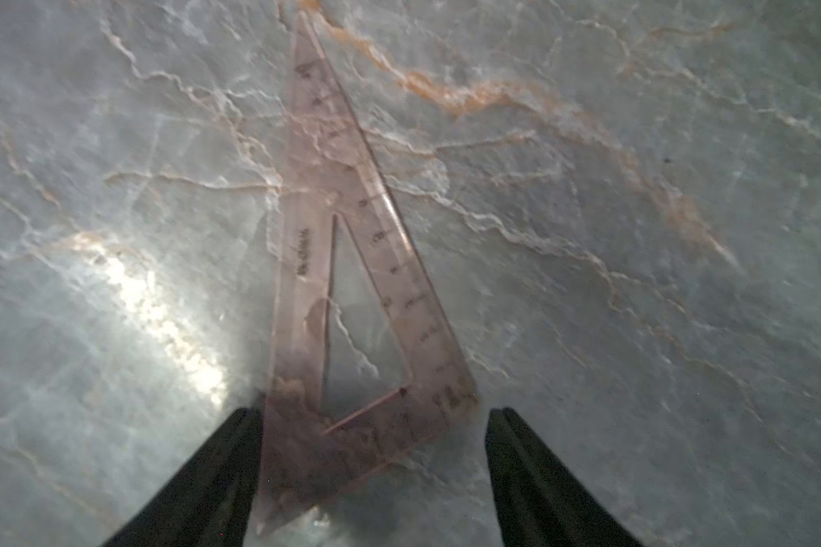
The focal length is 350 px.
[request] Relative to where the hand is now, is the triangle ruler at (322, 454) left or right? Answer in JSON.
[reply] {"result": "left"}
